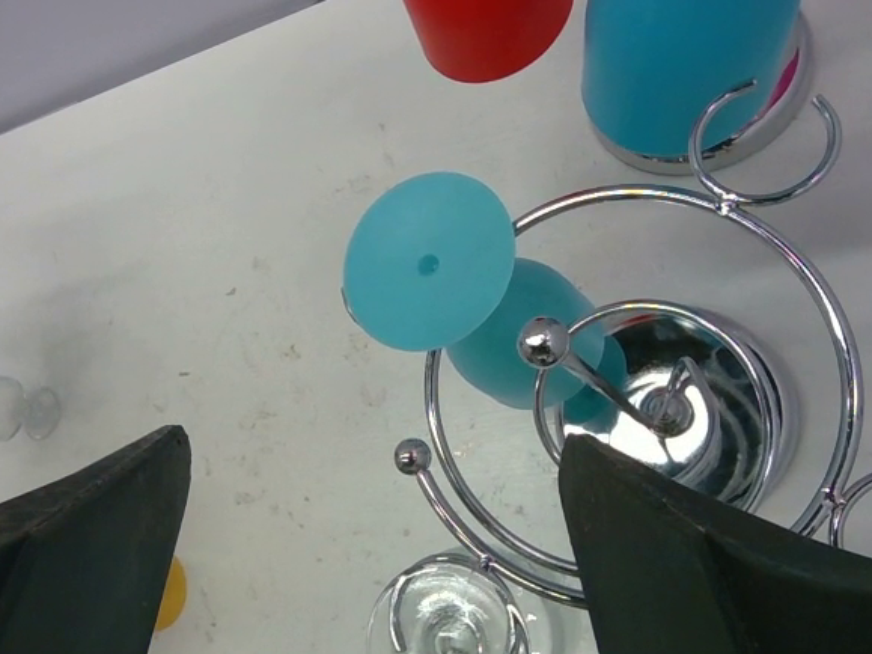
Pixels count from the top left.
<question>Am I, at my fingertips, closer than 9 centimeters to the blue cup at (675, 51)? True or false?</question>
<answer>false</answer>
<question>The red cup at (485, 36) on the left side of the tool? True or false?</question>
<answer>false</answer>
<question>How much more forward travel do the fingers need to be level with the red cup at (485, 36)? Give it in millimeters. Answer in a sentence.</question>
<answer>Depth-wise, along the approach, the red cup at (485, 36) lies in front of the fingers by 234 millimeters.</answer>
